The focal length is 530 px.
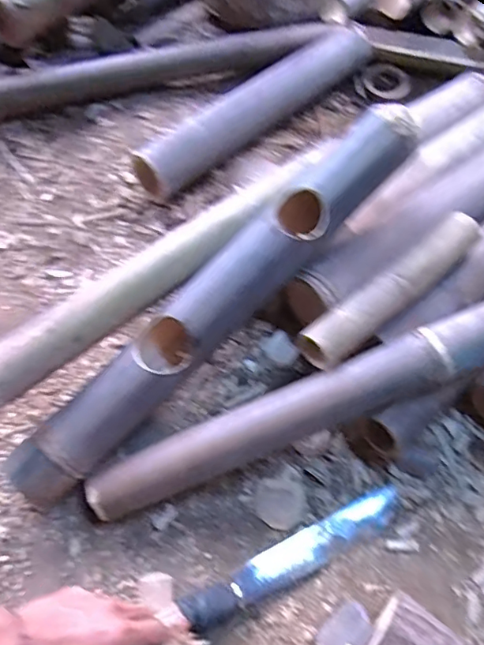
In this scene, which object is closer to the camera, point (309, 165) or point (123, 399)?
point (123, 399)

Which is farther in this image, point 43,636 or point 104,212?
point 104,212

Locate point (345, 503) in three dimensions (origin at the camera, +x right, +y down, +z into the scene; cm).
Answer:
(11.8, 20.7, 61.1)

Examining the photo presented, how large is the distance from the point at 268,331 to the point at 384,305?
17.2cm

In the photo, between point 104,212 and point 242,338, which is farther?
point 104,212

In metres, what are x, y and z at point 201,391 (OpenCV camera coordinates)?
(-0.052, 0.088, 0.686)

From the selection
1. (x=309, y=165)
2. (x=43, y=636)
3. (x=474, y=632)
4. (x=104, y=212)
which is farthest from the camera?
(x=104, y=212)

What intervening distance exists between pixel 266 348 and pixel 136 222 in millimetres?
306

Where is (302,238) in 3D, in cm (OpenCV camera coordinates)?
(6.8, -9.6, 60.5)

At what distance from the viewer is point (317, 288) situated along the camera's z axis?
2.037 feet

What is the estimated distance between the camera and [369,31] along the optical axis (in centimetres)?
97.4

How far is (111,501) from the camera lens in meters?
0.570

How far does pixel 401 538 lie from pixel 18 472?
42.0cm

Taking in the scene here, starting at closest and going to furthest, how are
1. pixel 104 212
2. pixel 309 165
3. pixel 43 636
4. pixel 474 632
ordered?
pixel 43 636 < pixel 474 632 < pixel 309 165 < pixel 104 212

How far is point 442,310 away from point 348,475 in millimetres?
225

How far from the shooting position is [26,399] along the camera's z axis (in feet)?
2.232

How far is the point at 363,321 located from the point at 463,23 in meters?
0.746

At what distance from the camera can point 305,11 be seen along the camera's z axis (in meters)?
1.034

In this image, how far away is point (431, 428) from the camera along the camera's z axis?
65.6cm

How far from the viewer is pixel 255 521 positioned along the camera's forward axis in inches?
24.08

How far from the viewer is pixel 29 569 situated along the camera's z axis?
57.4 cm

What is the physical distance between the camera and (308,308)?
69.3 centimetres

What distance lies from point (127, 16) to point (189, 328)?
766 millimetres
